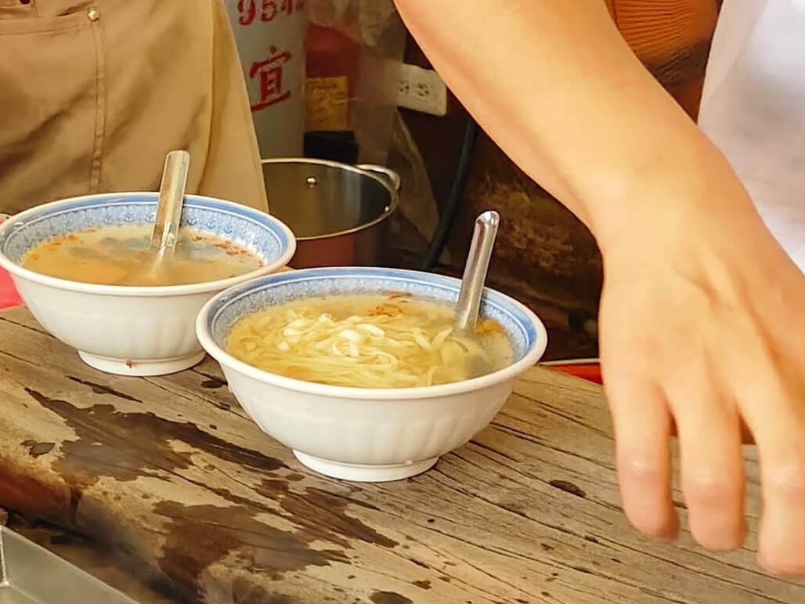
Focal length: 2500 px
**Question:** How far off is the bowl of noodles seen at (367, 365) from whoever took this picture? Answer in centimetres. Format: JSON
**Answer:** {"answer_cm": 122}

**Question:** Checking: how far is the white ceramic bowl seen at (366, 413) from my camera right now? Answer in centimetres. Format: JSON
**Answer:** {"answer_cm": 117}

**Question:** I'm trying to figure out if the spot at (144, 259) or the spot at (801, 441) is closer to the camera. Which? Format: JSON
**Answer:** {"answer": "spot at (801, 441)"}

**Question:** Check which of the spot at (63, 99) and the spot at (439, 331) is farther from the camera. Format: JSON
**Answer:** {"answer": "spot at (63, 99)"}

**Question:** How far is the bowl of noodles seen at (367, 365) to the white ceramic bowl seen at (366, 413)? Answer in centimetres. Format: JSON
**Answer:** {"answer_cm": 5}

